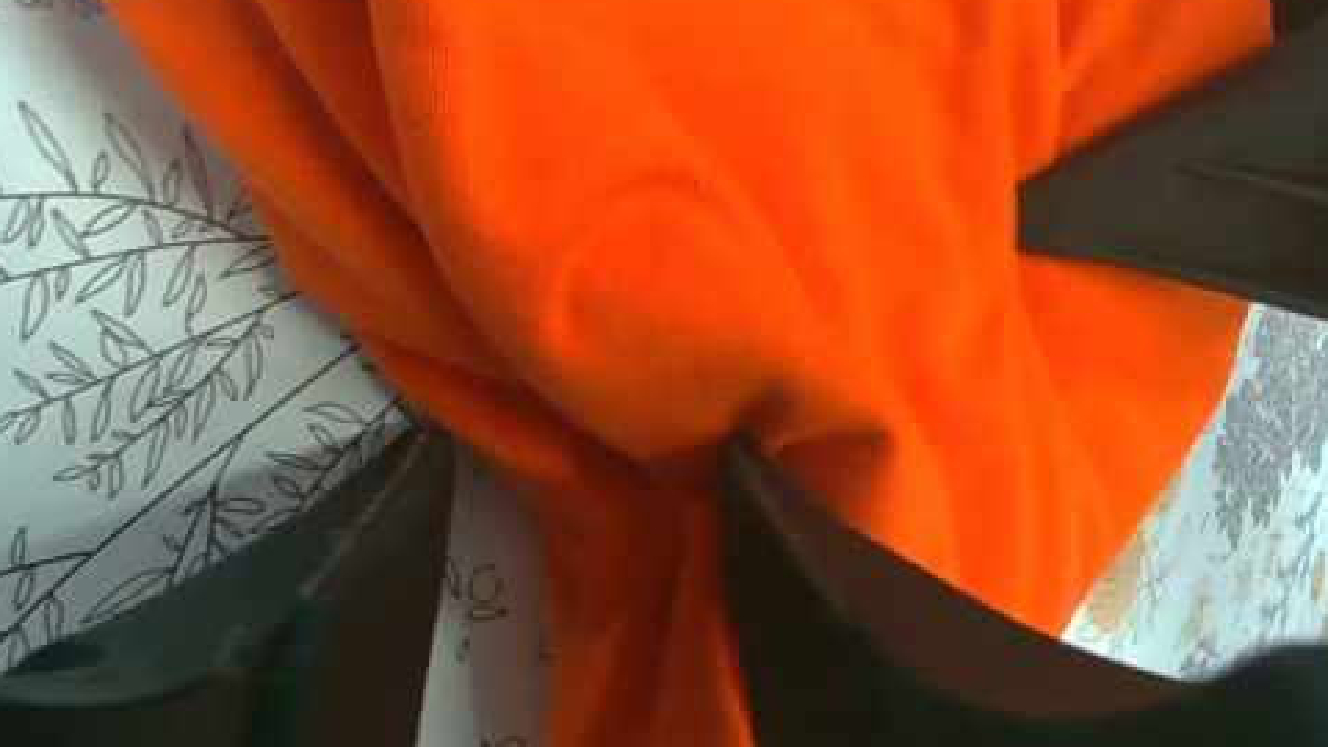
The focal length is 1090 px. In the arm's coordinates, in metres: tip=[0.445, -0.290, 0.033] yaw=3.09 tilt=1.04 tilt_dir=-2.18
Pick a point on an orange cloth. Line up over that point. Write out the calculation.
Orange cloth: pixel (634, 9)
Going straight down, the gripper lands at: (574, 453)
Offset right in the picture ≈ -0.002 m
Offset up in the picture ≈ 0.058 m
Picture right, in the arm's axes = (cos(yaw), sin(yaw)) = (cos(3.09), sin(3.09)) = (-0.999, 0.052)
Picture up, in the arm's axes = (-sin(yaw), cos(yaw)) = (-0.052, -0.999)
Move = offset right · picture right + offset up · picture up = -0.002 · (-0.999, 0.052) + 0.058 · (-0.052, -0.999) = (-0.001, -0.058) m
Goal = tip + move = (0.445, -0.290) + (-0.001, -0.058) = (0.444, -0.348) m
Distance to move = √((-0.001)² + (-0.058)²) = 0.058 m
Lined up before the move (within 0.02 m)? 0.058 ≥ 0.02, so no
